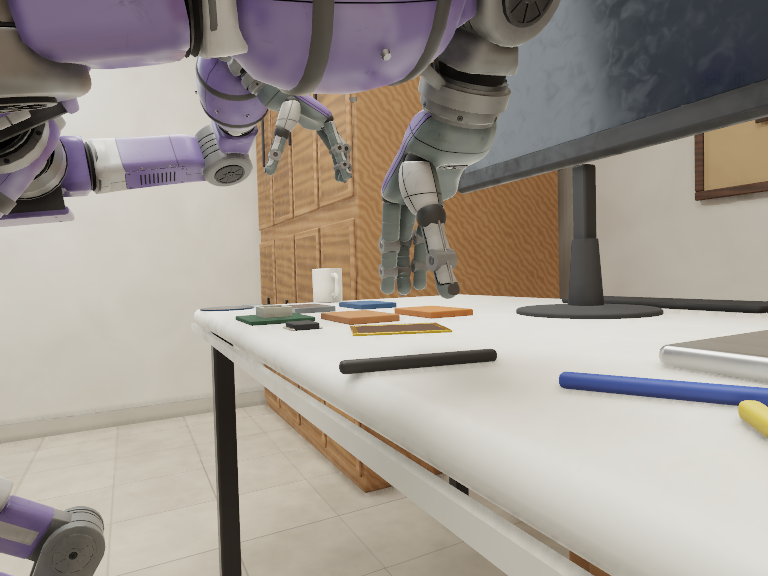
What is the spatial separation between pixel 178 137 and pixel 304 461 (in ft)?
5.556

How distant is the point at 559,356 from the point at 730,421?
197 millimetres

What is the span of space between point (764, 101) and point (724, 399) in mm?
504

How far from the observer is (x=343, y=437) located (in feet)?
1.251

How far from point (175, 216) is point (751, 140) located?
2.851 m

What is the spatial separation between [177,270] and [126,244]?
0.311 metres

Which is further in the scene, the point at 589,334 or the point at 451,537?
the point at 451,537

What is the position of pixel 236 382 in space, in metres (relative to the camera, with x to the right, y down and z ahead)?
(-0.948, 0.607, 3.155)

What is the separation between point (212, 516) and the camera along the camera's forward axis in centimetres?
172.7

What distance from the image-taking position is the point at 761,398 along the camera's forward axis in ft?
0.876

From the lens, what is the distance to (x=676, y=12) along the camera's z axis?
0.679 metres

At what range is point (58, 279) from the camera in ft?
8.867

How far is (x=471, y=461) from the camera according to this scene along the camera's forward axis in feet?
0.811

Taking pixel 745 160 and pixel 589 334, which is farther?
pixel 745 160

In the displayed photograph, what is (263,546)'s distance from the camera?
1.527 m

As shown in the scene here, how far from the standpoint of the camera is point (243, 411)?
3062mm

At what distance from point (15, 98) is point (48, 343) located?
118.37 inches

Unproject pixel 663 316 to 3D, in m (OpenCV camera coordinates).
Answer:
(0.439, 0.045, 0.770)

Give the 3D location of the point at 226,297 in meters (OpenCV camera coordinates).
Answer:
(-1.000, 0.060, 3.118)

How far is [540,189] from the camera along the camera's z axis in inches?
88.99

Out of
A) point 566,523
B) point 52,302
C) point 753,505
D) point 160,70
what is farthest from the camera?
point 160,70

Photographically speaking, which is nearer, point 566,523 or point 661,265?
point 566,523

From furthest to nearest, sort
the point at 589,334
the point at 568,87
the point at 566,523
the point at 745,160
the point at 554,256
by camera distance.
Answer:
the point at 554,256
the point at 745,160
the point at 568,87
the point at 589,334
the point at 566,523
